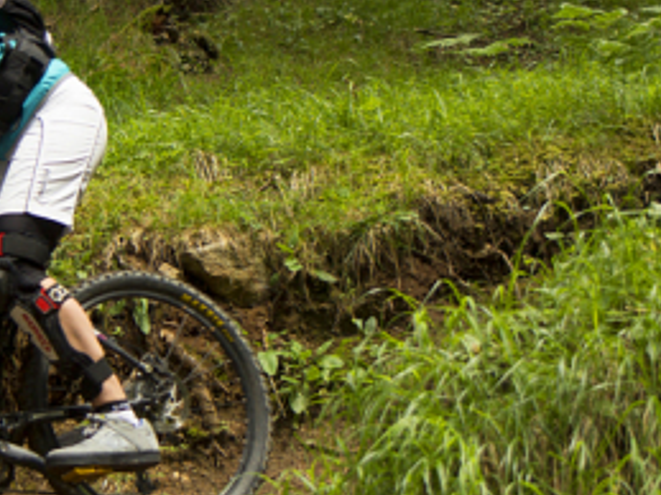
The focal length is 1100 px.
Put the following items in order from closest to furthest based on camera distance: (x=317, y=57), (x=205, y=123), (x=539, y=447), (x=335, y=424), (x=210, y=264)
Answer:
(x=539, y=447) < (x=335, y=424) < (x=210, y=264) < (x=205, y=123) < (x=317, y=57)

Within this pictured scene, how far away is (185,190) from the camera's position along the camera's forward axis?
218 inches

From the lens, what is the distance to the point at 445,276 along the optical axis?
539 cm

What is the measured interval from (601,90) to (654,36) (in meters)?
1.25

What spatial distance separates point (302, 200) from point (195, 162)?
2.53 feet

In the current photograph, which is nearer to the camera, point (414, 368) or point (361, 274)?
point (414, 368)

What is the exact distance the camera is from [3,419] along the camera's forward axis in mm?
3708

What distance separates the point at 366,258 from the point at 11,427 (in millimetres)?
2111

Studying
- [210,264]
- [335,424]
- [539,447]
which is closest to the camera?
[539,447]

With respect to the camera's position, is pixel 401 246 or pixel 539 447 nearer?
pixel 539 447

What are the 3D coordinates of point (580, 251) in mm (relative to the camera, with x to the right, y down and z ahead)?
(916, 16, 4305)

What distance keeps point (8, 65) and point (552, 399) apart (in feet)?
6.64

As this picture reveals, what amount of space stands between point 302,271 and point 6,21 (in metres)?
2.10

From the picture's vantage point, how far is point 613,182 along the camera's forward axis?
18.1 ft

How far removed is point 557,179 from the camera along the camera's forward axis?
220 inches

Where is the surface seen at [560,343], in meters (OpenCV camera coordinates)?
(0.72, 0.31, 3.68)

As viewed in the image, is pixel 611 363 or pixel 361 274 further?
pixel 361 274

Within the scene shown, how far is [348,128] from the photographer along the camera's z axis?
6.18 m

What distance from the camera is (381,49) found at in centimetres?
866

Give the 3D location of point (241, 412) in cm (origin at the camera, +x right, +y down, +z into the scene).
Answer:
(-38, 71, 472)

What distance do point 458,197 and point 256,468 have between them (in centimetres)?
191

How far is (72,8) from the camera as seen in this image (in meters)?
9.09

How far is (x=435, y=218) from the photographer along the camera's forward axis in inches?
215
